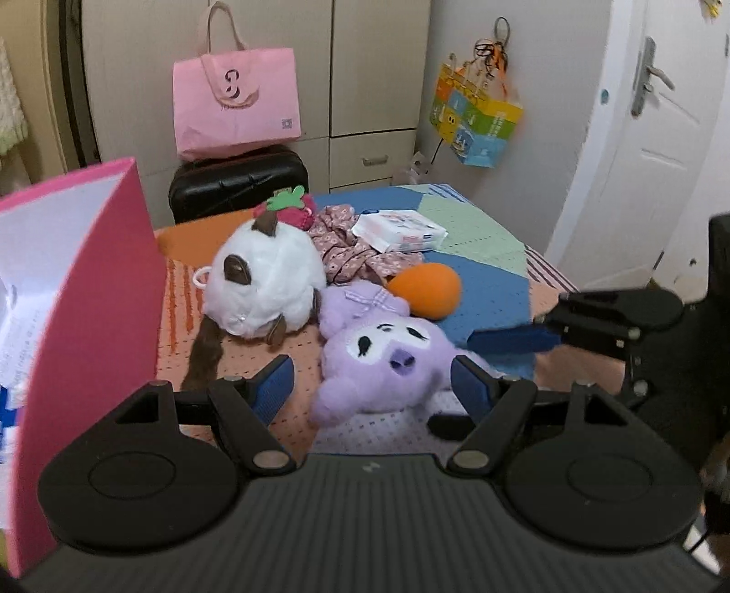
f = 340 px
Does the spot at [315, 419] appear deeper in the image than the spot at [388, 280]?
no
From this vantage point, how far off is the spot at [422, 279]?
Roughly 8.9 inches.
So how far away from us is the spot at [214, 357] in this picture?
It's roughly 7.7 inches from the lens.
